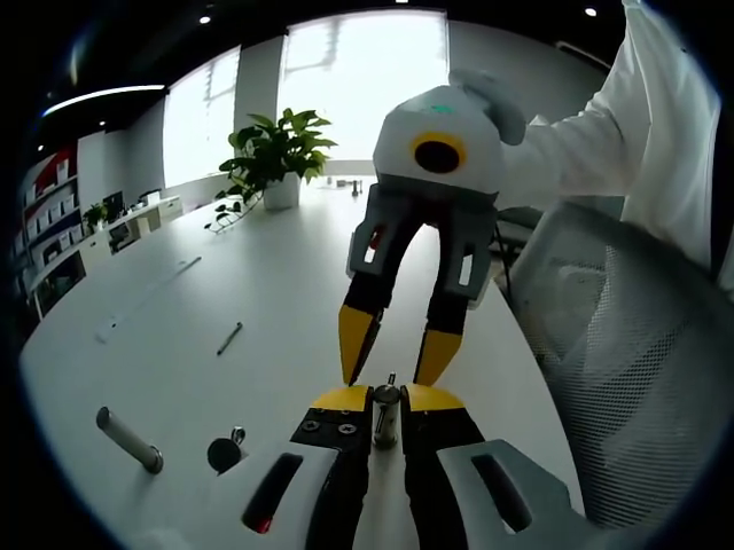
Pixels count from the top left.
<question>Of the two, the surface at x=538, y=427 and the surface at x=359, y=407, which is closest to the camera?</question>
<answer>The surface at x=359, y=407</answer>
<question>Is distance camera to the surface at x=197, y=186 smaller than 5 meters?</question>
<answer>Yep</answer>
<question>Straight-line distance, the surface at x=243, y=103 to the surface at x=332, y=283?</question>
<answer>2.955 meters</answer>
<question>How far away does the surface at x=525, y=393 sit from the point where this was shot?</question>
<answer>0.173 meters</answer>
<question>Would the surface at x=332, y=283 be farther from the viewpoint than the surface at x=243, y=103?</question>
<answer>Nope</answer>
<question>Determine whether the surface at x=412, y=288 is located at a distance greater than 0.2 meters from the camera.</question>
<answer>Yep</answer>
